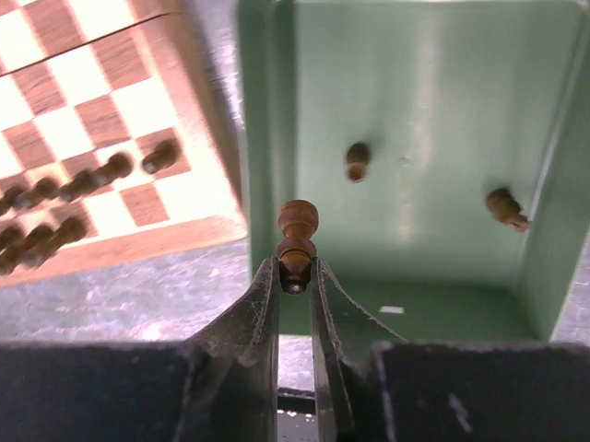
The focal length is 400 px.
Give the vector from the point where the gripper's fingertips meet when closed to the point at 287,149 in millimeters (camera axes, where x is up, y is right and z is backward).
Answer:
(65, -6, -115)

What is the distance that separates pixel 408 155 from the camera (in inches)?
10.00

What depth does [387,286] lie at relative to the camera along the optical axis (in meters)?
0.294

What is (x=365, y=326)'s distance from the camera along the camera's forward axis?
0.085 m

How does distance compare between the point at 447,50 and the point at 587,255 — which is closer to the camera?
the point at 447,50

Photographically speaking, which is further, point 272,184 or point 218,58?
point 272,184

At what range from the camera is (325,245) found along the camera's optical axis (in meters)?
0.294

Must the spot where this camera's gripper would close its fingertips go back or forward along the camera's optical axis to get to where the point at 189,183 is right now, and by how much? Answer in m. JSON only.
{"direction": "forward", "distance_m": 0.113}

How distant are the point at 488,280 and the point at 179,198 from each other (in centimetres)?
22.6

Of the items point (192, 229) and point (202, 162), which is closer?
point (202, 162)

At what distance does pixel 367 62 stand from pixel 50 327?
0.377 m

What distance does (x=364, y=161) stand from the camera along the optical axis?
23.2 cm

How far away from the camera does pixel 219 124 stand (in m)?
0.255

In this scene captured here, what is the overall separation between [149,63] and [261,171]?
0.089 metres

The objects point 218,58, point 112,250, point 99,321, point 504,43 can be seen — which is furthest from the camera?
point 99,321

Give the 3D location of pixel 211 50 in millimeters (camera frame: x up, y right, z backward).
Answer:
(105, -51, -245)

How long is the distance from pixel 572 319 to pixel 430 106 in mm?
198

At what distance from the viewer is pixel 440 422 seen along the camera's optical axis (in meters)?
0.030

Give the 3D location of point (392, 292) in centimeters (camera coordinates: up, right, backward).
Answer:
(-5.2, 7.1, -28.8)

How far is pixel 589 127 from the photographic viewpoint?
0.204 m

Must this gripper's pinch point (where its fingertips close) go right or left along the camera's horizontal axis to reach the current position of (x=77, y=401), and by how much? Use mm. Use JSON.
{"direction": "left", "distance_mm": 18}

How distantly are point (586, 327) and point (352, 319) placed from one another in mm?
293

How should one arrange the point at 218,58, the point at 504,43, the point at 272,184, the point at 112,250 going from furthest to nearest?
the point at 112,250, the point at 272,184, the point at 218,58, the point at 504,43

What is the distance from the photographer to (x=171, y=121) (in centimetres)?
24.4

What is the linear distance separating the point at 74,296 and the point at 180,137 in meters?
0.212

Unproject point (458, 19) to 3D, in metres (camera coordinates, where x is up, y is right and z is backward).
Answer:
(0.111, 0.090, -0.216)

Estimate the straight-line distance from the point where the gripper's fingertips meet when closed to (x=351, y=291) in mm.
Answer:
152
